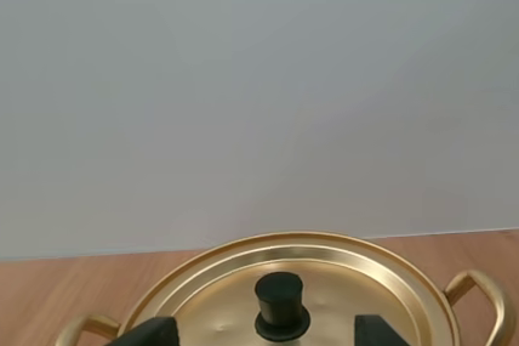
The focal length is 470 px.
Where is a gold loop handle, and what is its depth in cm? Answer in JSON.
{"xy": [469, 278], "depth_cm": 23.7}
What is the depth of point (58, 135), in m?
0.385
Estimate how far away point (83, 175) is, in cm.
40.4
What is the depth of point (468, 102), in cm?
38.7
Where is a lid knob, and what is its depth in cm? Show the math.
Pixel: (283, 317)
Edges: (282, 272), (282, 341)
Size in the image = 341 - 272 = 69 px
True size ~ 3.1 cm
Distance from the camera = focal length * true size / size in the image = 470 * 3.1 / 69 = 21.1 cm
